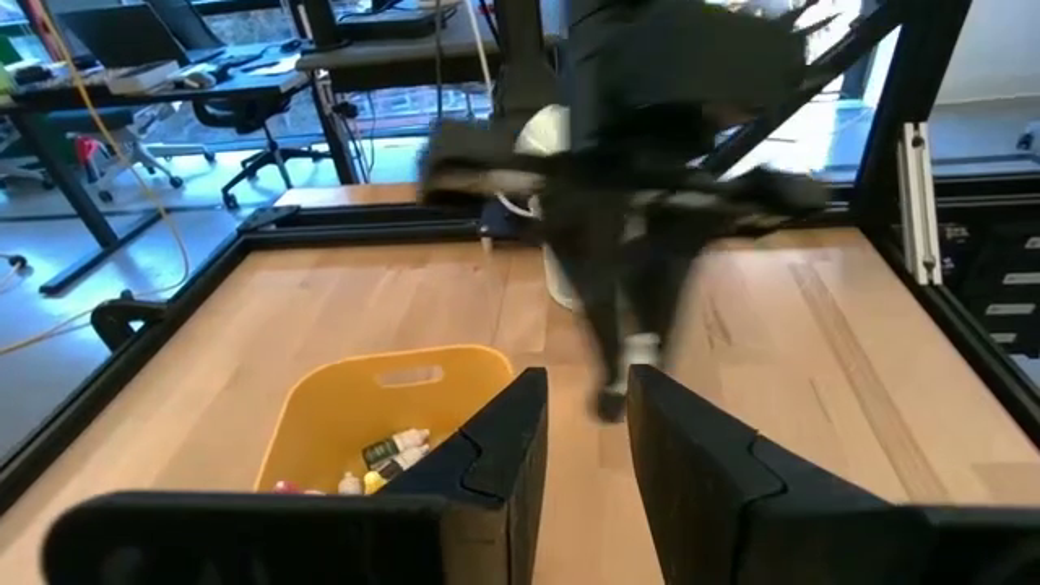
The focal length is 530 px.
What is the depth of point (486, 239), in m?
0.62
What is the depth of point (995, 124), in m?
2.73
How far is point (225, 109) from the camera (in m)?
3.11
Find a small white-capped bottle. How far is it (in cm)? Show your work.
Pixel: (413, 437)
Opposite edges: (364, 460), (427, 430)
Span in the image = sqrt((427 - 364)^2 + (460 - 430)^2) = 70 px
True span: about 4.8 cm
Distance = focal length * true span / span in the image = 530 * 4.8 / 70 = 36.3 cm
